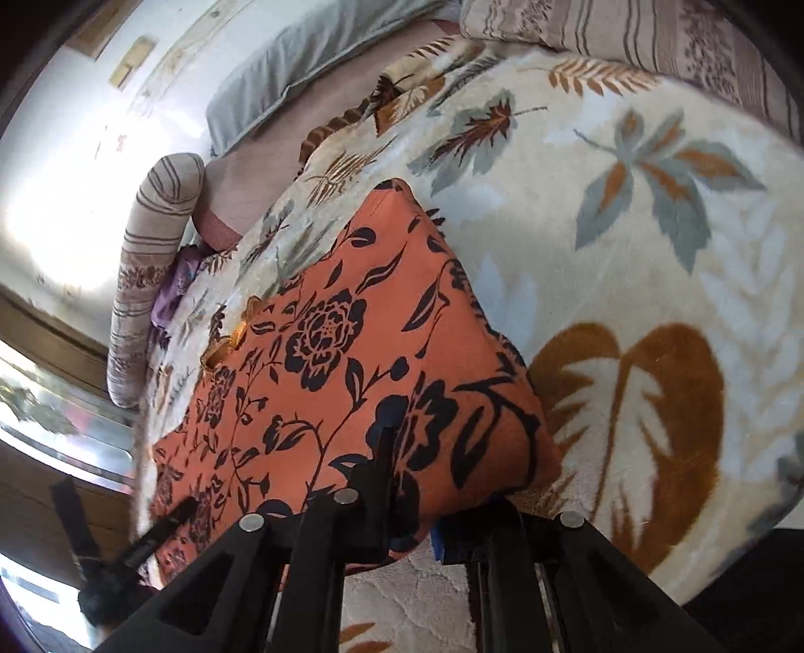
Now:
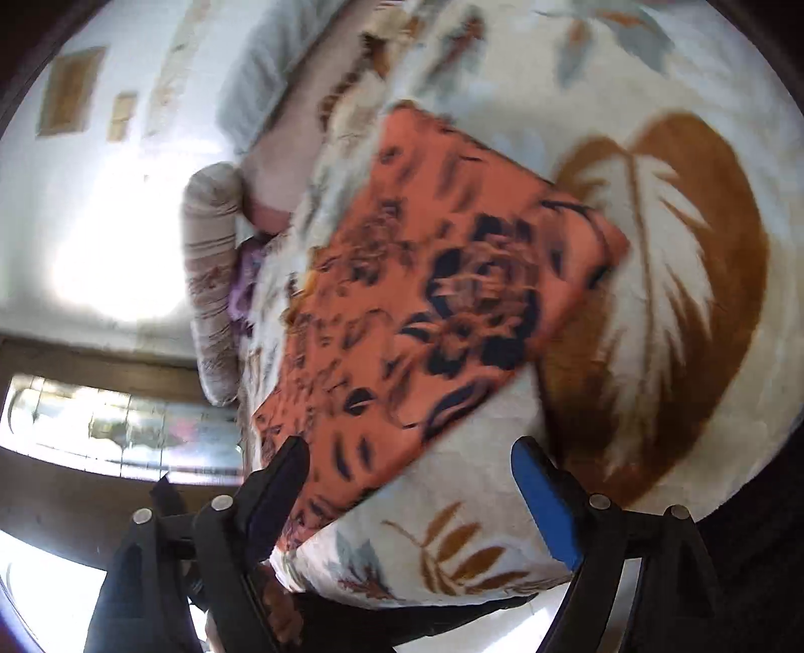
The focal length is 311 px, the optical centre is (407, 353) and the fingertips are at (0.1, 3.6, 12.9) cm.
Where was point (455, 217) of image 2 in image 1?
[415, 364]
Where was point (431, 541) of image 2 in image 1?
[341, 643]
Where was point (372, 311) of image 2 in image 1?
[302, 421]
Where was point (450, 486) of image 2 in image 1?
[364, 610]
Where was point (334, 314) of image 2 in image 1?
[260, 395]
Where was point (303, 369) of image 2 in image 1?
[215, 430]
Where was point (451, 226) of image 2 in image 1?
[408, 372]
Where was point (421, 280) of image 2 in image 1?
[362, 419]
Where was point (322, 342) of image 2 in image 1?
[241, 417]
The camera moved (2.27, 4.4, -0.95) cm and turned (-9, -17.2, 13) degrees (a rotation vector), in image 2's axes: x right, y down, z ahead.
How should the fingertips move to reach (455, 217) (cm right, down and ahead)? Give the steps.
Same point in image 1: (415, 364)
Lens distortion: too large to triangulate
Depth by eye ≈ 13.3 cm
Right of the camera ≈ 2.2 cm
Down from the camera ≈ -6.3 cm
Offset = (right, down, depth) - fingertips = (2.2, -6.3, 13.3) - (0.1, 3.6, 12.9) = (2.1, -9.9, 0.4) cm
If I closed now, would that point be between the fingertips? no
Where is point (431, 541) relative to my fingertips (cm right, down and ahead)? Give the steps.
Same point in image 1: (341, 643)
Lens distortion: too large to triangulate
Depth by eye ≈ 15.7 cm
Right of the camera ≈ 1.4 cm
Down from the camera ≈ 10.9 cm
Offset = (right, down, depth) - fingertips = (1.4, 10.9, 15.7) - (0.1, 3.6, 12.9) = (1.3, 7.3, 2.8) cm
If I closed now, would that point be between the fingertips? no
